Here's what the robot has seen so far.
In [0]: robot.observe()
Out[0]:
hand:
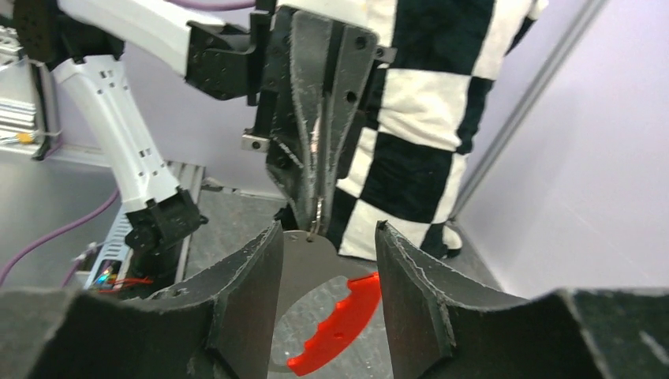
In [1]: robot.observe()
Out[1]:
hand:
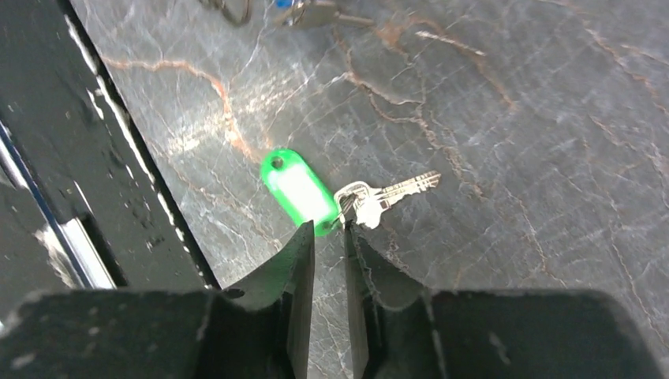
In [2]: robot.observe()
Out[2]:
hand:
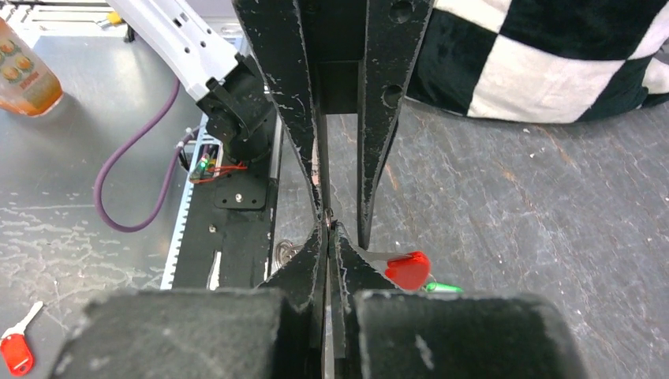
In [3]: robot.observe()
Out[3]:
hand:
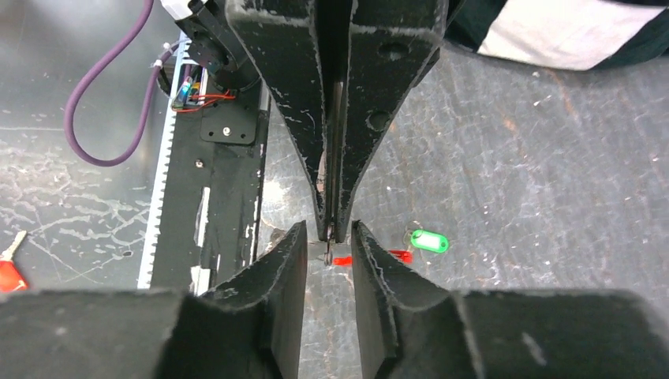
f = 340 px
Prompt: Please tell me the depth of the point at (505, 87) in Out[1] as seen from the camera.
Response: 0.16 meters

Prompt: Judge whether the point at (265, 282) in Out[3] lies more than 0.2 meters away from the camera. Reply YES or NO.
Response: NO

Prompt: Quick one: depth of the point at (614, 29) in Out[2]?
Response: 0.39 meters

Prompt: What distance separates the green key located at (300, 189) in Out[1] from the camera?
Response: 0.16 meters

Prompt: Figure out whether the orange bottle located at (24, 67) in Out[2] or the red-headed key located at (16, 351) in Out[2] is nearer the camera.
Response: the red-headed key

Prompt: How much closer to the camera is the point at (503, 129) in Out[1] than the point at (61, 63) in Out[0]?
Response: 0.23 meters

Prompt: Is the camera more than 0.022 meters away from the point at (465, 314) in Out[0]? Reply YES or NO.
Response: YES

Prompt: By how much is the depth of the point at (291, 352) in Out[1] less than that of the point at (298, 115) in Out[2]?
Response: 0.08 meters

